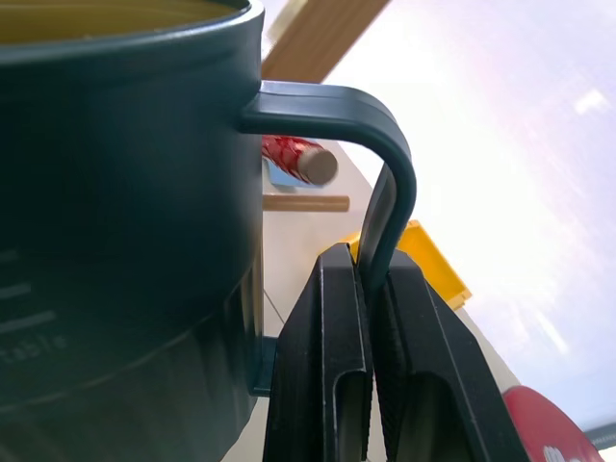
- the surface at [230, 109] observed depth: 6.2 cm
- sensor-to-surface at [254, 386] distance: 10.5 cm
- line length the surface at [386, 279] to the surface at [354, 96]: 3.5 cm
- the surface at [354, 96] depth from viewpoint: 6.5 cm
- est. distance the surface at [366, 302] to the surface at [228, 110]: 4.4 cm
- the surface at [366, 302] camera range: 7.5 cm
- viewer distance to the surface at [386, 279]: 7.4 cm
